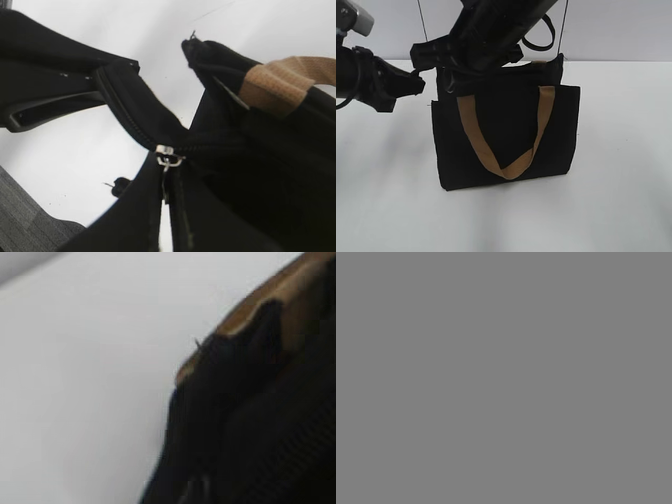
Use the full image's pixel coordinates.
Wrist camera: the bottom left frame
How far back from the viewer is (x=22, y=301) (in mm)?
454

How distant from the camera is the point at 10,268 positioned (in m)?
0.471

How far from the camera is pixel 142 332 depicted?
418 millimetres

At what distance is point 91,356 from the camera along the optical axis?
1.312ft

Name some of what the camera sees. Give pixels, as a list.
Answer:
- zipper (317, 421)

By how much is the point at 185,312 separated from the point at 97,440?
0.160 m

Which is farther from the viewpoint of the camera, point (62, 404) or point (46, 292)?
point (46, 292)

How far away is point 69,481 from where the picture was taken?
1.044 ft

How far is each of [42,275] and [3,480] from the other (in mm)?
236

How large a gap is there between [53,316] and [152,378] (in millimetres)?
123

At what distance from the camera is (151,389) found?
37.0 cm

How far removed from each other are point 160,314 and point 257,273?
11.7 centimetres

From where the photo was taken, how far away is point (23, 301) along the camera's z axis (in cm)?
45.3

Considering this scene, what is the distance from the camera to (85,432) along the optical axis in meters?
0.345

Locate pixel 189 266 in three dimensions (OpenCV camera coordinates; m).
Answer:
(0.023, -0.119, 0.484)

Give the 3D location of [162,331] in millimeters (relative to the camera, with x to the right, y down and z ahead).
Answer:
(-5, -43, 418)

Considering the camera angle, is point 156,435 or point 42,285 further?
point 42,285
